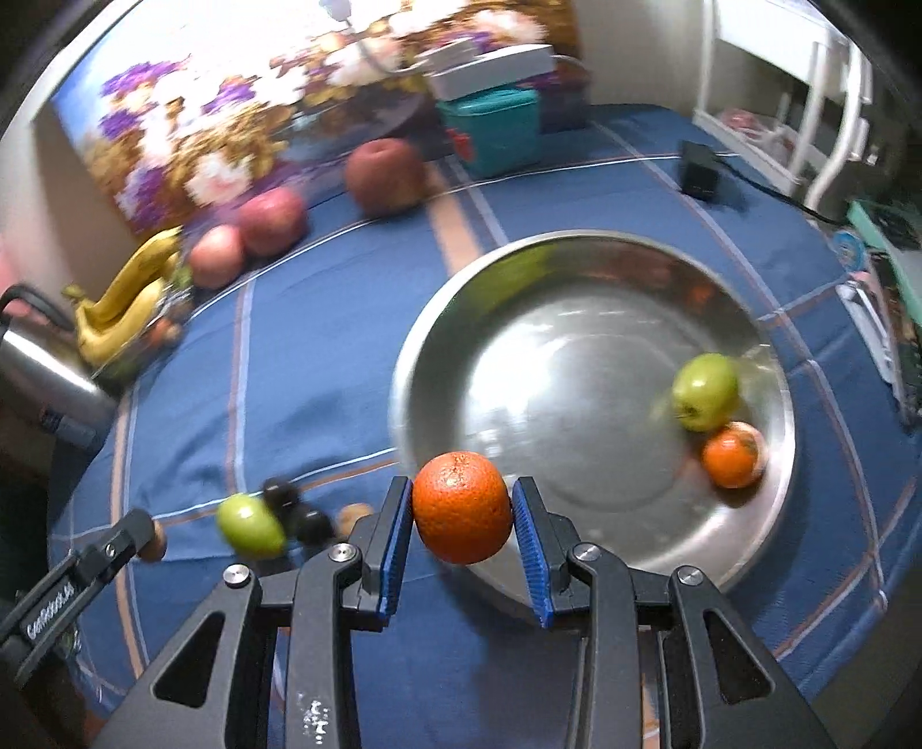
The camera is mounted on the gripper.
How wide does the hand have to open to take the orange at x=462, y=510?
around 3.1 centimeters
Which is nearer to the camera, would you say: the wide shiny metal bowl at x=542, y=362 or the orange at x=462, y=510?
the orange
Estimate the true distance between the wide shiny metal bowl at x=542, y=362 and the orange at x=462, y=510.
around 13.2 centimeters
